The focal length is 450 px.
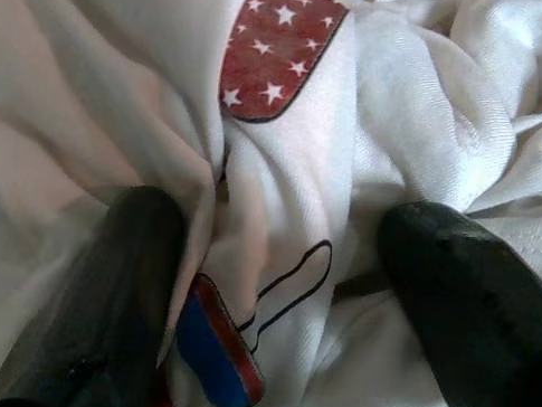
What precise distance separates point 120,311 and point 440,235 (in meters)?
0.055

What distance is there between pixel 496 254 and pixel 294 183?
3.4cm

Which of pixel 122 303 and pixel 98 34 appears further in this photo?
pixel 98 34

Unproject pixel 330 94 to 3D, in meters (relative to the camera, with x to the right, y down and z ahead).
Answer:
(0.011, -0.020, 0.084)

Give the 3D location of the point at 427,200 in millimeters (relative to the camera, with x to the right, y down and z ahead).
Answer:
(32, -1, 96)

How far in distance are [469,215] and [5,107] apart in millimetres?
108

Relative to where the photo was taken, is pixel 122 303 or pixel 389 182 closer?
pixel 122 303

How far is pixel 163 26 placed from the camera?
8.2 centimetres

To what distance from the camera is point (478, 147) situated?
95 millimetres

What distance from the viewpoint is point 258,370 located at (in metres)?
0.081

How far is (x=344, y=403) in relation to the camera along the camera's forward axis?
0.086 meters

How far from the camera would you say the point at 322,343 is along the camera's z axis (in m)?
0.091

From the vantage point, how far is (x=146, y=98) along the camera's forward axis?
0.287ft

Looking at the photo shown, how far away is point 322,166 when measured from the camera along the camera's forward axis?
84 millimetres

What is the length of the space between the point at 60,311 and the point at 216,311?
0.026 metres

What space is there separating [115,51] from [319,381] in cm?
7.7

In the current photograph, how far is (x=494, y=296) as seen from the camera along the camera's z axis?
6.7 cm

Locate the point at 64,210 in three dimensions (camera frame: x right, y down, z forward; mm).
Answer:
(-44, 1, 93)

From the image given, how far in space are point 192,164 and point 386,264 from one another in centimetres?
4.6

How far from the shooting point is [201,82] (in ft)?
0.263
